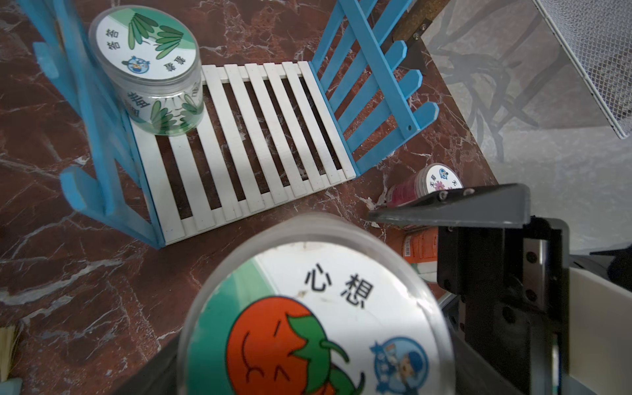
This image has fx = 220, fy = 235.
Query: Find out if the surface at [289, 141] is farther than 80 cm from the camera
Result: No
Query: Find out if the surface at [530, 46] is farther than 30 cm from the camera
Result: Yes
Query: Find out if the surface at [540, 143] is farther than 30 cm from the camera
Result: Yes
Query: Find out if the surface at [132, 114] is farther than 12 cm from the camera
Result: Yes
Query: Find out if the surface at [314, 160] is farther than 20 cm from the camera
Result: Yes
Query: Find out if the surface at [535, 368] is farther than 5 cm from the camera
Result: Yes
